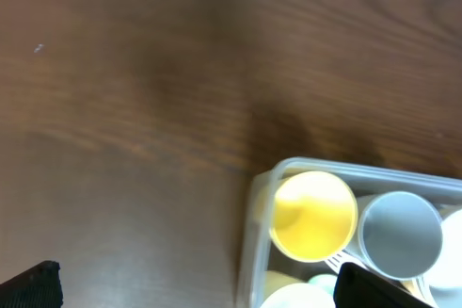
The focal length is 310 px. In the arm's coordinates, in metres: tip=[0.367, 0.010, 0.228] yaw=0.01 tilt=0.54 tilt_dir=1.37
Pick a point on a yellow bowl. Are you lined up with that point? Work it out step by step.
Yellow bowl: pixel (314, 225)
Going straight down, the gripper lands at: (165, 215)
Gap right in the image ~ 0.142 m
Gap up in the image ~ -0.004 m
Image right, in the arm's axes = (cos(yaw), sin(yaw)) = (cos(0.01), sin(0.01)) = (1.000, 0.010)
Image up, in the arm's axes = (-sin(yaw), cos(yaw)) = (-0.010, 1.000)
Move = gap right * image right + gap up * image up = 0.142 * (1.000, 0.010) + (-0.004) * (-0.010, 1.000) = (0.142, -0.003) m
Goal = tip + move = (0.367, 0.010) + (0.142, -0.003) = (0.509, 0.007) m
Length of the move = sqrt(0.142**2 + (-0.003)**2) = 0.142 m
Lined up (within 0.02 m)? 0.142 >= 0.02, so no
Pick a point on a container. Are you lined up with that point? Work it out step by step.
Container: pixel (371, 180)
Going straight down, the gripper lands at: (165, 215)
Gap right in the image ~ 0.178 m
Gap up in the image ~ 0.039 m
Image right, in the arm's axes = (cos(yaw), sin(yaw)) = (cos(0.01), sin(0.01)) = (1.000, 0.010)
Image up, in the arm's axes = (-sin(yaw), cos(yaw)) = (-0.010, 1.000)
Move = gap right * image right + gap up * image up = 0.178 * (1.000, 0.010) + 0.039 * (-0.010, 1.000) = (0.178, 0.041) m
Goal = tip + move = (0.367, 0.010) + (0.178, 0.041) = (0.545, 0.051) m
Length of the move = sqrt(0.178**2 + 0.041**2) = 0.183 m
Lined up (within 0.02 m)? 0.183 >= 0.02, so no
